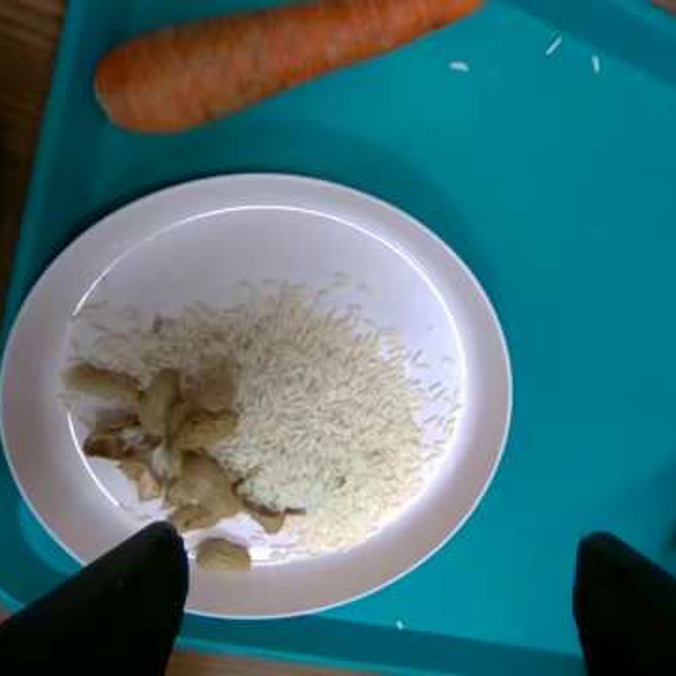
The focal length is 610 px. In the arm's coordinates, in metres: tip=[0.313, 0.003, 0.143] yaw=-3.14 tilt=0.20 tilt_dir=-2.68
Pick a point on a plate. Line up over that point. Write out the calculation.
Plate: pixel (224, 235)
Going straight down, the gripper lands at: (312, 293)
Error right in the image ≈ -0.030 m
Error up in the image ≈ 0.022 m
Image right, in the arm's axes = (cos(yaw), sin(yaw)) = (cos(-3.14), sin(-3.14)) = (-1.000, -0.002)
Image up, in the arm's axes = (-sin(yaw), cos(yaw)) = (0.002, -1.000)
Move = error right × image right + error up × image up = -0.030 × (-1.000, -0.002) + 0.022 × (0.002, -1.000) = (0.030, -0.022) m
New position = tip + move = (0.313, 0.003) + (0.030, -0.022) = (0.343, -0.019) m
Distance to move = √(0.030² + (-0.022)²) = 0.037 m
Lined up before moving (within 0.02 m)? 0.037 ≥ 0.02, so no
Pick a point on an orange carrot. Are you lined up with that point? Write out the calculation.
Orange carrot: pixel (186, 74)
Going straight down, the gripper lands at: (312, 293)
Error right in the image ≈ -0.035 m
Error up in the image ≈ 0.073 m
Image right, in the arm's axes = (cos(yaw), sin(yaw)) = (cos(-3.14), sin(-3.14)) = (-1.000, -0.002)
Image up, in the arm's axes = (-sin(yaw), cos(yaw)) = (0.002, -1.000)
Move = error right × image right + error up × image up = -0.035 × (-1.000, -0.002) + 0.073 × (0.002, -1.000) = (0.035, -0.073) m
New position = tip + move = (0.313, 0.003) + (0.035, -0.073) = (0.348, -0.070) m
Distance to move = √(0.035² + (-0.073)²) = 0.081 m
Lined up (within 0.02 m)? 0.081 ≥ 0.02, so no
